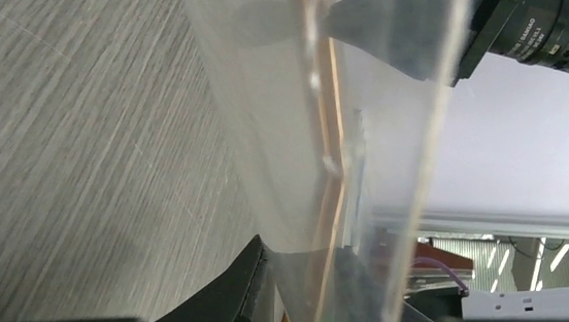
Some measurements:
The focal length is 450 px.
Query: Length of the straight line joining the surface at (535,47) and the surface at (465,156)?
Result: 46.5 centimeters
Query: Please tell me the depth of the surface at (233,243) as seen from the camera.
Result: 22.3 centimeters
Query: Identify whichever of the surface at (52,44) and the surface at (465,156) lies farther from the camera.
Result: the surface at (465,156)
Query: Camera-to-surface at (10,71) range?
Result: 10.1 centimeters
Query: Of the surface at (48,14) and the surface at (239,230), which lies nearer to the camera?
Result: the surface at (48,14)
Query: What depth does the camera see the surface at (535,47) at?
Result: 26.7 centimeters
